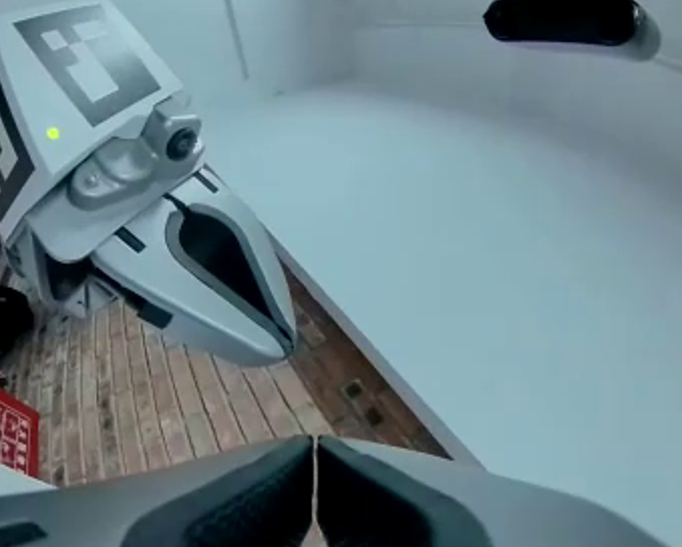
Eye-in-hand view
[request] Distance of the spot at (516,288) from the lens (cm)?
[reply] It's roughly 61.4 cm from the lens.
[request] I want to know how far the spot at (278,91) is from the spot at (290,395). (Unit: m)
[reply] Straight line: 2.544 m.
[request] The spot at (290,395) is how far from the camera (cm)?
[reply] The spot at (290,395) sits about 63.9 cm away.
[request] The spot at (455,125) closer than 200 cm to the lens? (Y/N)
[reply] Y
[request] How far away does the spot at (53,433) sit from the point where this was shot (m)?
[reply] Estimated at 0.552 m.
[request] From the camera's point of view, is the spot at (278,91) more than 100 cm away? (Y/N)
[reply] Y
